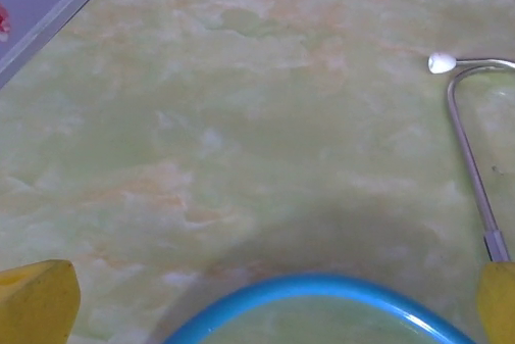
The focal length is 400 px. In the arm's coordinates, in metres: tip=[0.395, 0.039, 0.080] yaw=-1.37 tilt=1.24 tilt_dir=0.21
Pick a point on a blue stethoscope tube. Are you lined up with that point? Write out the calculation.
Blue stethoscope tube: at (321, 286)
Going straight down, the gripper lands at: (277, 333)
Gap right in the picture ≈ 0.016 m
Gap up in the picture ≈ 0.014 m
Picture right, in the arm's axes = (cos(yaw), sin(yaw)) = (cos(-1.37), sin(-1.37)) = (0.199, -0.980)
Picture up, in the arm's axes = (-sin(yaw), cos(yaw)) = (0.980, 0.199)
Move = gap right · picture right + gap up · picture up = 0.016 · (0.199, -0.980) + 0.014 · (0.980, 0.199) = (0.017, -0.013) m
Target = tip + move = (0.395, 0.039) + (0.017, -0.013) = (0.412, 0.026) m
Distance to move = √(0.017² + (-0.013)²) = 0.021 m
Lined up (within 0.02 m)? 0.021 ≥ 0.02, so no
